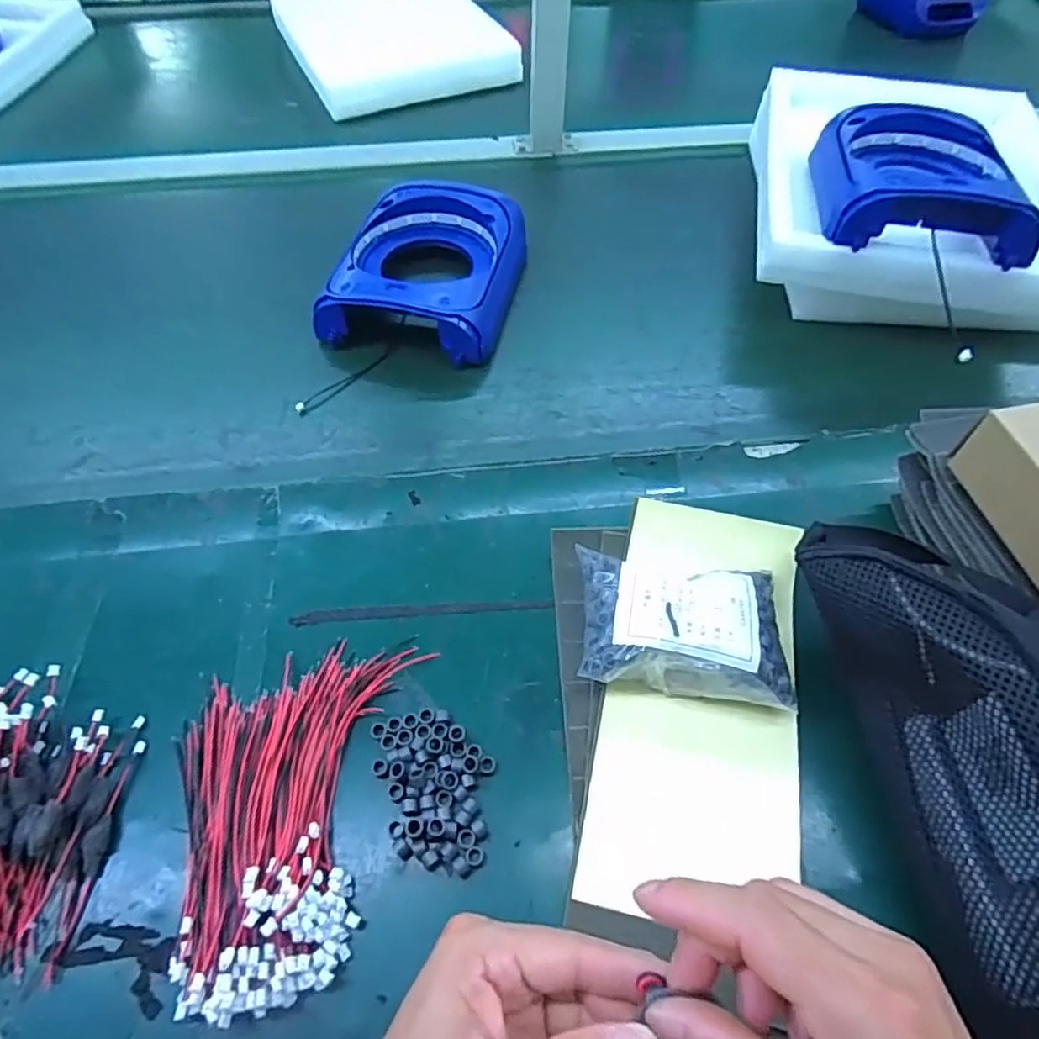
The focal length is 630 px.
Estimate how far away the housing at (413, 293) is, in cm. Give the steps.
Opposite edges: (330, 276), (522, 276)
Real size ≈ 19.5 cm
Size in pixels = 522 − 330 = 192 px
Depth = focal length × real size ÷ size in pixels = 630 × 19.5 ÷ 192 = 64.0 cm
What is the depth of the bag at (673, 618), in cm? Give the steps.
Opposite edges: (576, 545), (796, 708)
Real size ≈ 18.2 cm
Size in pixels = √((796 − 576)² + (708 − 545)²) = 274 px
Depth = focal length × real size ÷ size in pixels = 630 × 18.2 ÷ 274 = 41.8 cm
